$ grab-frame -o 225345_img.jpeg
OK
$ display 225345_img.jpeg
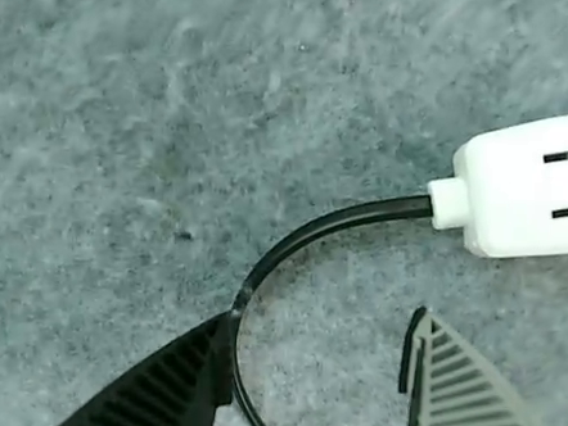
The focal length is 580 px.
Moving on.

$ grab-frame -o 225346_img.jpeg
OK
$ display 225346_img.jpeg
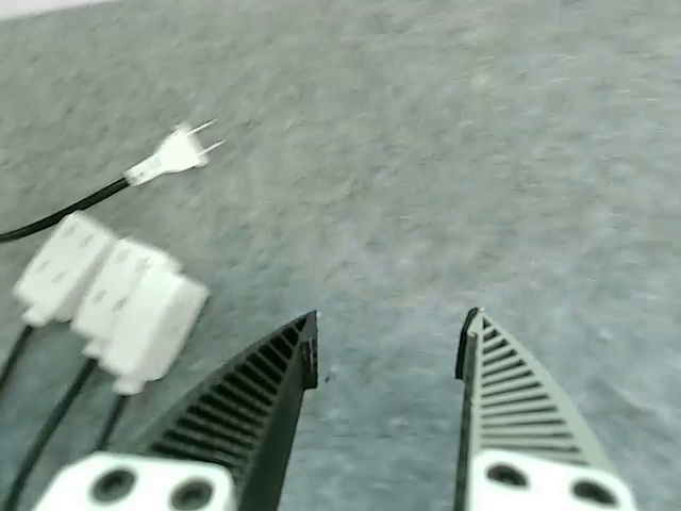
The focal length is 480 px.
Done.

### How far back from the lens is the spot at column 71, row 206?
approximately 268 mm

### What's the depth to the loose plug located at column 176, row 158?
approximately 259 mm

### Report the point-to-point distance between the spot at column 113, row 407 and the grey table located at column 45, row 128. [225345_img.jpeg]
approximately 80 mm

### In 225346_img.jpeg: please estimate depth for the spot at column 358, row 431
approximately 209 mm

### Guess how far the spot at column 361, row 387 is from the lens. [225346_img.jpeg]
approximately 215 mm

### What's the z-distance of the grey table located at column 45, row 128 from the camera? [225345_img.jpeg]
approximately 145 mm

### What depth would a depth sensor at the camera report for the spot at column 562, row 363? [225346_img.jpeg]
approximately 210 mm

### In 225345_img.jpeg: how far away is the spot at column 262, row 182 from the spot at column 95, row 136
approximately 43 mm

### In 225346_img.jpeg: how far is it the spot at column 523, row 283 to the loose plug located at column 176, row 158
approximately 186 mm

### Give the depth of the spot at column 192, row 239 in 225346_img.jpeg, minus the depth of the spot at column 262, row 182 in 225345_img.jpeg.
108 mm

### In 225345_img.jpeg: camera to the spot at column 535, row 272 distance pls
approximately 153 mm

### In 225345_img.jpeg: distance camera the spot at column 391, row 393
approximately 164 mm

